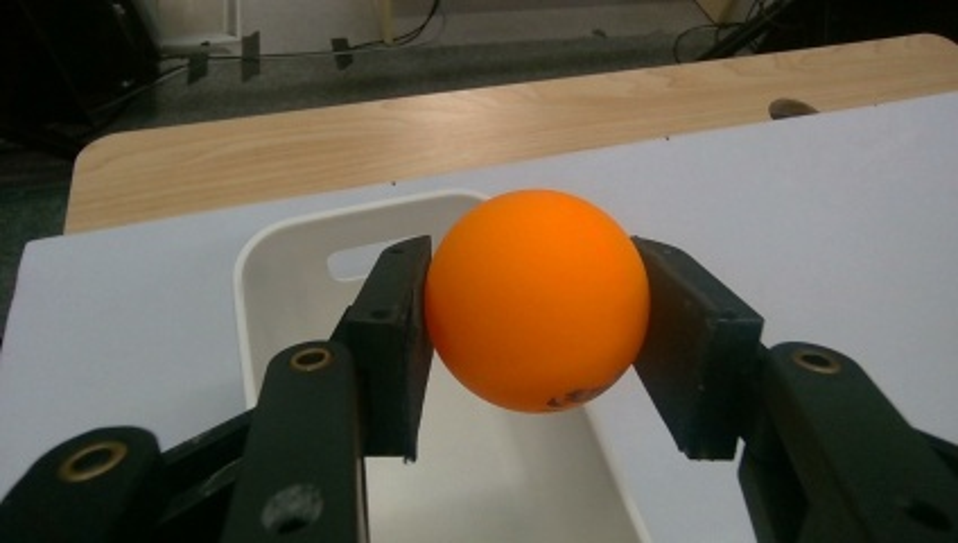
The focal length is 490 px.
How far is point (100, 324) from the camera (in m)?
0.245
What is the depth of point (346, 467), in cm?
5.3
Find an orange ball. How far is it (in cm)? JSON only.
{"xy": [536, 281], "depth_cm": 7.9}
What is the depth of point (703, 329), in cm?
7.4
